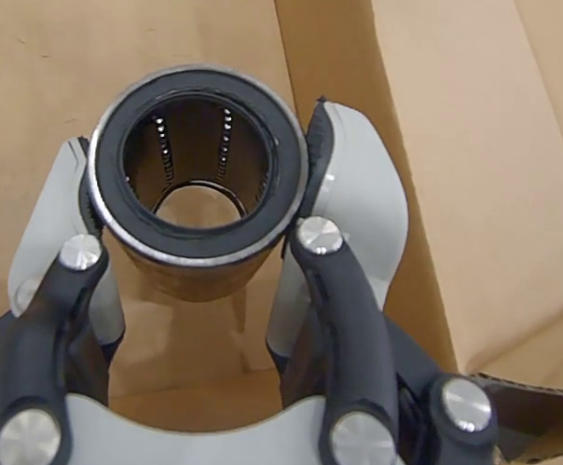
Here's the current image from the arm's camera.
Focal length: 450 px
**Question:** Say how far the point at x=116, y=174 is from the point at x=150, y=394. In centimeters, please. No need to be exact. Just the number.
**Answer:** 12

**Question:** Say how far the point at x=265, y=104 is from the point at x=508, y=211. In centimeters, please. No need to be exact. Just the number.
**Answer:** 14

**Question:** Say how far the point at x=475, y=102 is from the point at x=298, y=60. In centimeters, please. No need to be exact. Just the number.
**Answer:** 8

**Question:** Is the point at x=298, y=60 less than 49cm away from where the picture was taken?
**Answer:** Yes.

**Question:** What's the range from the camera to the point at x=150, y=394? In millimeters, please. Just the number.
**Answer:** 185

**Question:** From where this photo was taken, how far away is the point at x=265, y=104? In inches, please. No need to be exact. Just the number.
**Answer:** 4

